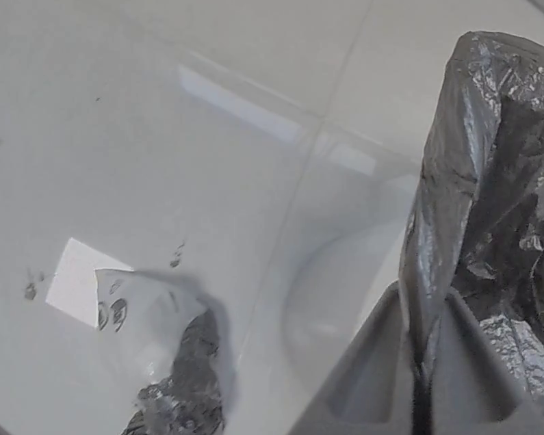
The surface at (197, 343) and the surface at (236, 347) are 0.072 m apart.
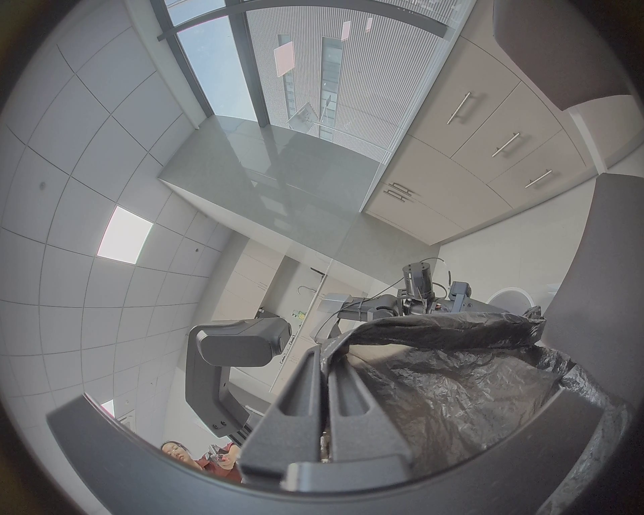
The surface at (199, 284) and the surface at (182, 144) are 2.333 m apart.
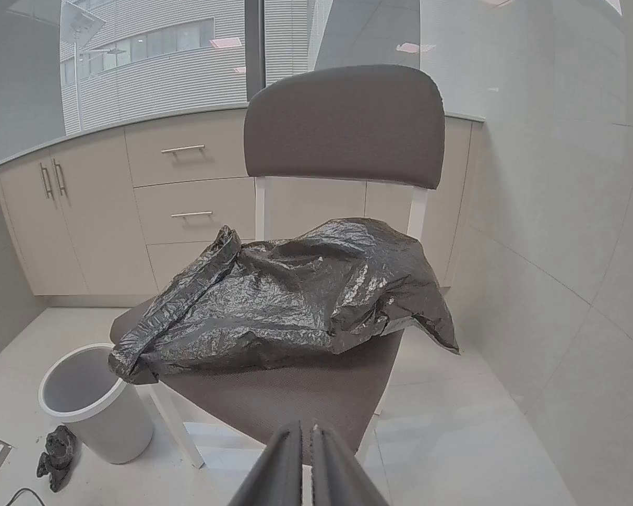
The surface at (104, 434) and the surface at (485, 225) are 1.243 m apart.
